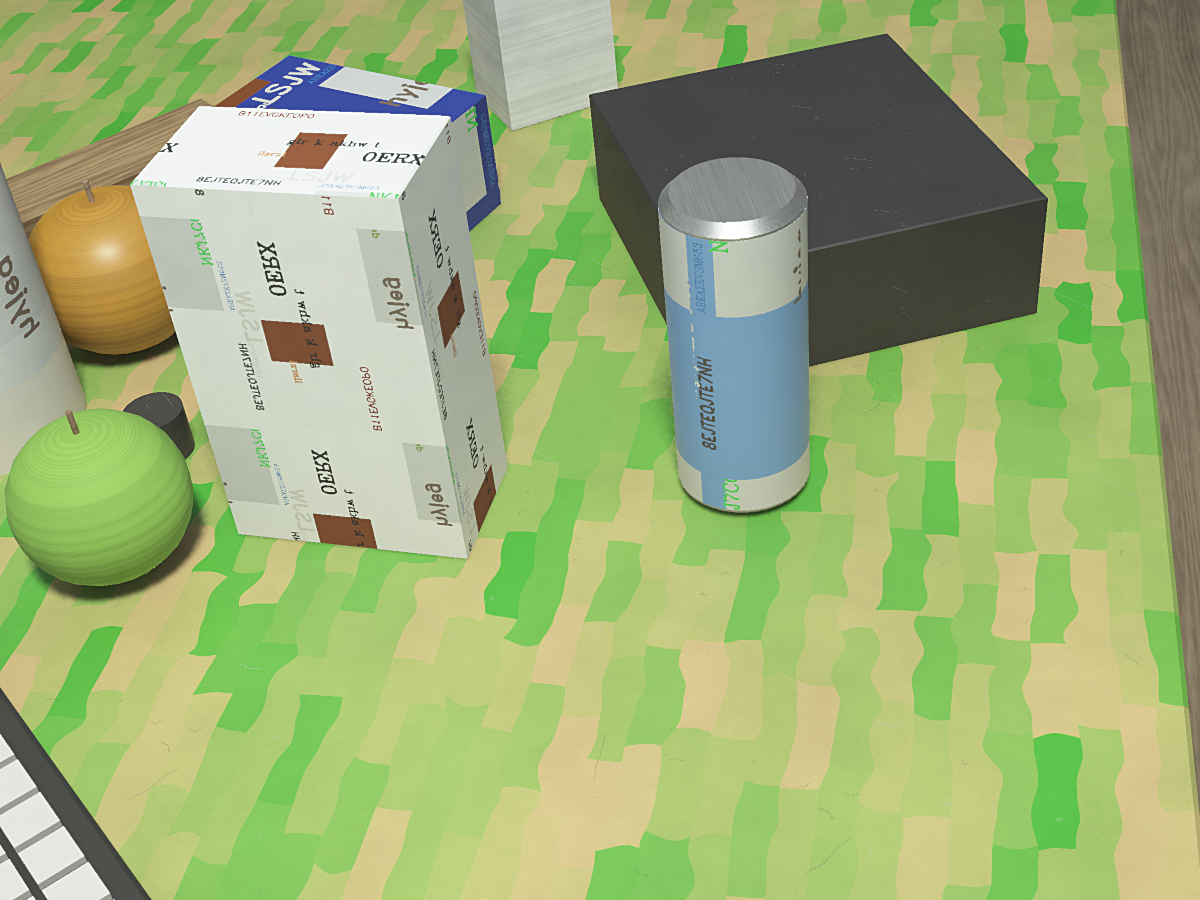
[INFO] physical length of the box @ (x=330, y=323): 17 cm
[INFO] the box @ (x=330, y=323) est. width: 11 cm
[INFO] the can estimated length: 14 cm
[INFO] width of the can: 5 cm
